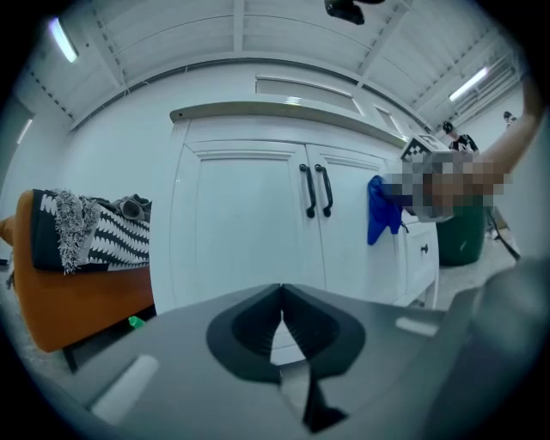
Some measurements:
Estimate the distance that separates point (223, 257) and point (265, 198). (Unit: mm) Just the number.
134
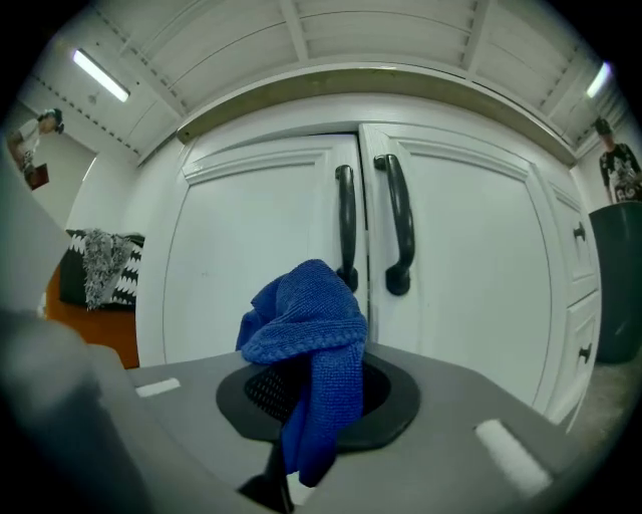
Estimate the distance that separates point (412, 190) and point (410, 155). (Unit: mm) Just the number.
48
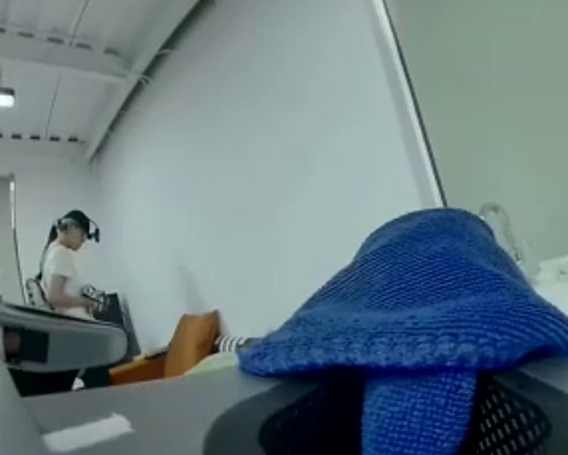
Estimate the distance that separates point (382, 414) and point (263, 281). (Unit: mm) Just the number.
1528
